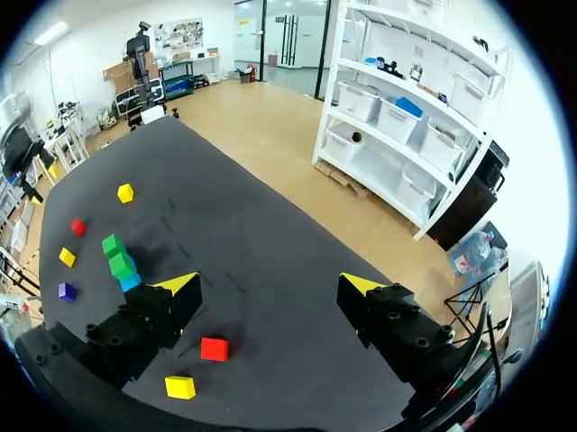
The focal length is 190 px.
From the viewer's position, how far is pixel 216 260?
29.3cm

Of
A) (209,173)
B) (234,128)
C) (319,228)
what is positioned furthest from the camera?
(234,128)

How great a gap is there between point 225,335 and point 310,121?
255.0 cm

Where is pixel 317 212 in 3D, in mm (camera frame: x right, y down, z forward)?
(305, 28, 1342)

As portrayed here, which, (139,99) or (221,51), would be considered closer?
(139,99)

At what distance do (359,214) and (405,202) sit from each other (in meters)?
0.388

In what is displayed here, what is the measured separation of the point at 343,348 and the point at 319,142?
5.035 feet

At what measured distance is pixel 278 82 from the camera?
11.013 ft

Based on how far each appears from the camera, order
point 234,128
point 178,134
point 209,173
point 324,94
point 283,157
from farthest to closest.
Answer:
point 324,94, point 234,128, point 283,157, point 178,134, point 209,173

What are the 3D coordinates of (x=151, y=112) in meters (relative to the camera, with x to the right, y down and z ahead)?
(-1.606, -1.259, 1.845)

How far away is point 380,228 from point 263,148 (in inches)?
50.55

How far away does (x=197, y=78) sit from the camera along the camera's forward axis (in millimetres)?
3075

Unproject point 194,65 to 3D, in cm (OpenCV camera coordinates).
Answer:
(-172.5, -307.8, 293.0)

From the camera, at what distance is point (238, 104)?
8.401 feet

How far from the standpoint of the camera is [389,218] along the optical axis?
1.334 m

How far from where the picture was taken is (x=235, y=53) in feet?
11.127

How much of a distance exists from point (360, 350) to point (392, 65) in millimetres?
1570

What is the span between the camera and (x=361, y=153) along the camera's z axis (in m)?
1.583

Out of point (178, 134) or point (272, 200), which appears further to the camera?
point (178, 134)

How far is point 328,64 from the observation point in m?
2.517

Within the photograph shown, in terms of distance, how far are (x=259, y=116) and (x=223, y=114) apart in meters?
0.511

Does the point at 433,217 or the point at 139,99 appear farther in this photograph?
the point at 139,99

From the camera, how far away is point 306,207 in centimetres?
136.9
